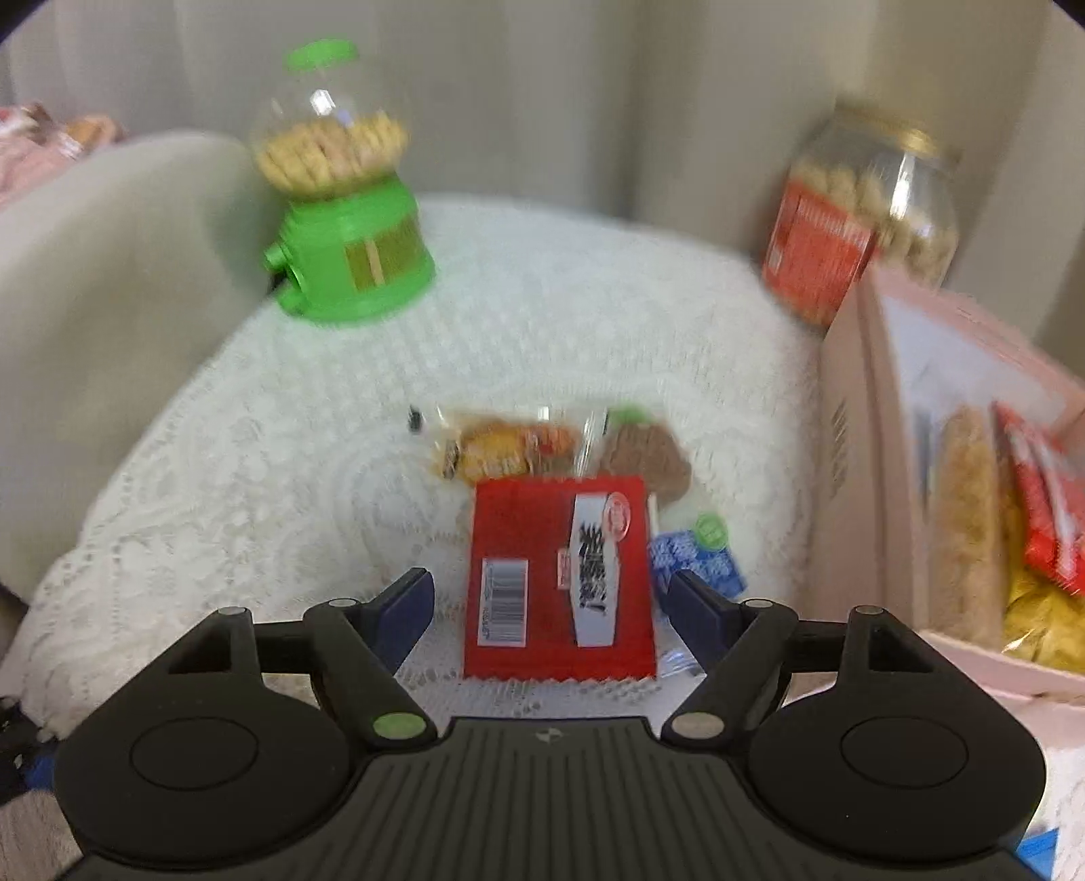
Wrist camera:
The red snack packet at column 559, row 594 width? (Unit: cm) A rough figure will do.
6 cm.
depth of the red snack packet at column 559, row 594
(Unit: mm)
165 mm.
